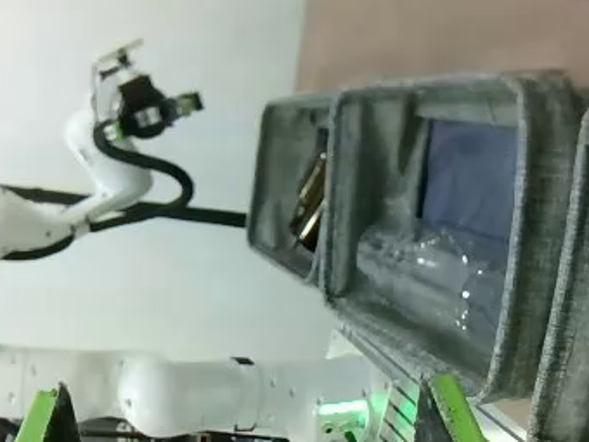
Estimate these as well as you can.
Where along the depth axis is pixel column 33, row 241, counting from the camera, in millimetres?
899 mm

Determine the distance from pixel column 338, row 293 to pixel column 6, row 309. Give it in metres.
1.047 m

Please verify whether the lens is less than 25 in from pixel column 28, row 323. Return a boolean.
False

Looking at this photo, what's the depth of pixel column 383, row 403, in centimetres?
88.5 cm

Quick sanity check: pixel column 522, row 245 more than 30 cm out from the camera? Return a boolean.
True

